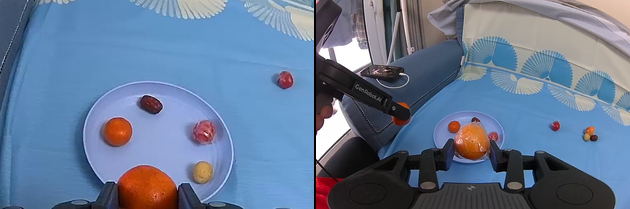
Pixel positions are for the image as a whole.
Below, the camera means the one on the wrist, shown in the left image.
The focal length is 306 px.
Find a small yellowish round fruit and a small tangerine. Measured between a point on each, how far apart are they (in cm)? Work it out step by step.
Small yellowish round fruit: pixel (202, 171), depth ≈ 37.0 cm
Small tangerine: pixel (116, 131), depth ≈ 37.9 cm
Offset across the image ≈ 11.7 cm
Depth offset = 37.9 - 37.0 = 0.9 cm
Total distance = √(offset across the image² + depth offset²) = √(11.7² + 0.9²) = 11.7 cm
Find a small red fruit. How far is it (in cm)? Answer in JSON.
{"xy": [285, 80], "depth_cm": 51.5}
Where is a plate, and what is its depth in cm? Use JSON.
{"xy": [159, 141], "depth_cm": 40.8}
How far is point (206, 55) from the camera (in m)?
0.54
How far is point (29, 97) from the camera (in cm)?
40.6
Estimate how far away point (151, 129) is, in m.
0.42
